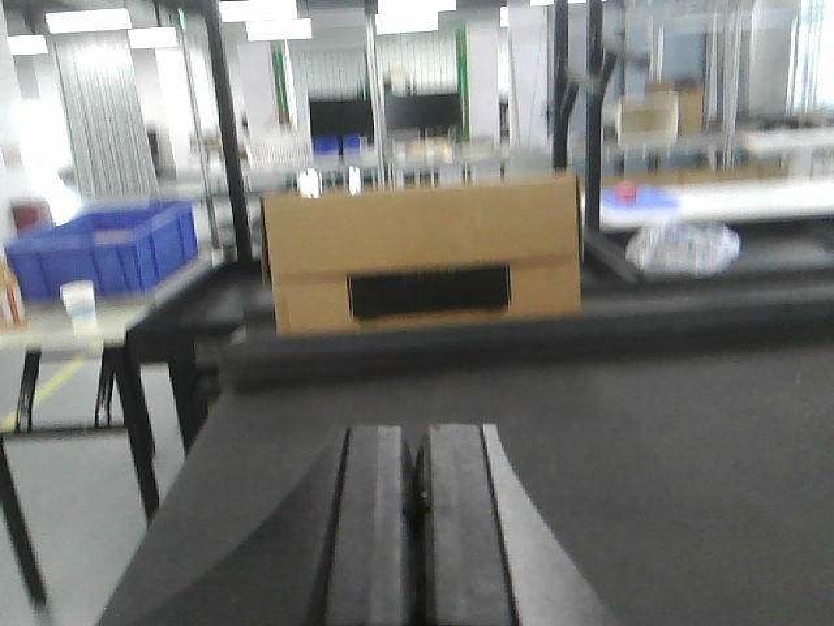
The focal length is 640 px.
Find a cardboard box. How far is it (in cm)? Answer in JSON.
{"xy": [504, 238], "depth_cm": 93.3}
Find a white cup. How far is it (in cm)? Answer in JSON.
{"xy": [76, 294], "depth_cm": 136.4}
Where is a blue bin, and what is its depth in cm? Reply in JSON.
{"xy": [128, 248], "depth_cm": 143.3}
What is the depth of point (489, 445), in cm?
9.6
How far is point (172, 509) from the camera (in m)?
0.690
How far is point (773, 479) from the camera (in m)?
0.662
